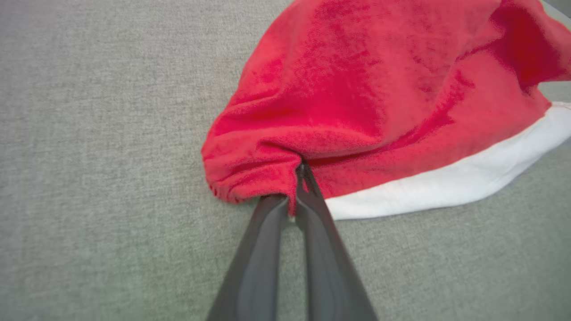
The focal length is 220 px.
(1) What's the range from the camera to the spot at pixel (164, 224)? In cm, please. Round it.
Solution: Estimated at 9 cm.
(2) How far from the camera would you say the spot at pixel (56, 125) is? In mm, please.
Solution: It's 103 mm away.
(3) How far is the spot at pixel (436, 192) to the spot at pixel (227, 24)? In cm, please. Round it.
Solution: It comes to 17 cm.
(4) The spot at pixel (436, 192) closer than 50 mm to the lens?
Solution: No.
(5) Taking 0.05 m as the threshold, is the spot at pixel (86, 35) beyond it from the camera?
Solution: Yes.
